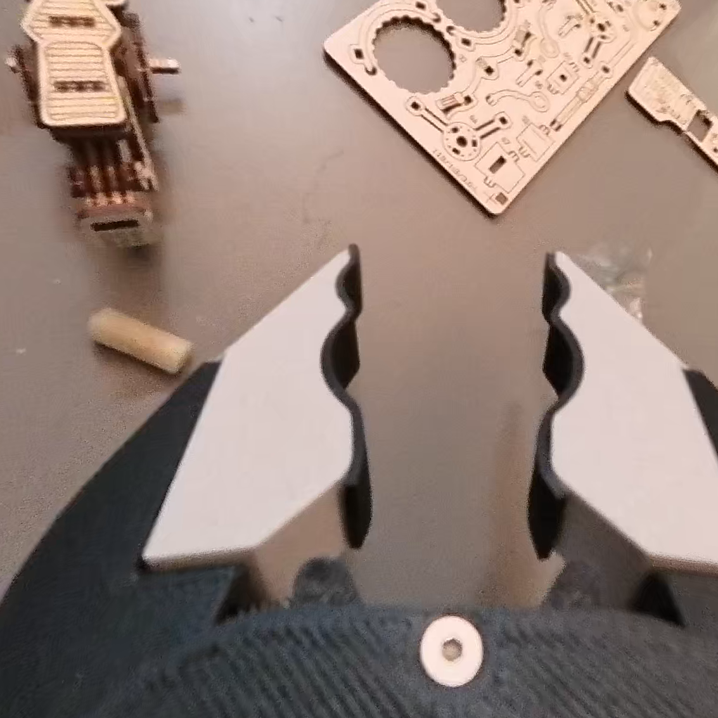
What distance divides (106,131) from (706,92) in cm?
25.7

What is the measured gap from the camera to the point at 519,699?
49 mm

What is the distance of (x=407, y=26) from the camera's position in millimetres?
189

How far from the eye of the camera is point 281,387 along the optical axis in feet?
0.301

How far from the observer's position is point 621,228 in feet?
0.642

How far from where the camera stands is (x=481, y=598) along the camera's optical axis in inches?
6.80

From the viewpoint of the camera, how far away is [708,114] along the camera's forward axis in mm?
206

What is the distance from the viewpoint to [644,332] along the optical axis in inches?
3.58

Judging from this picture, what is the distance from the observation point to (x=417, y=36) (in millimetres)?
189

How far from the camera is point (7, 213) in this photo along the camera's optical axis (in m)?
0.163

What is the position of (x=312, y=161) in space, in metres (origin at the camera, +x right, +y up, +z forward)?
(-0.015, 0.071, 0.178)

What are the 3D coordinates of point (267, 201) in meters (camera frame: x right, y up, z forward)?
(-0.029, 0.055, 0.174)

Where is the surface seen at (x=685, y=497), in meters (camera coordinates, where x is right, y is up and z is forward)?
(0.044, -0.018, 0.064)
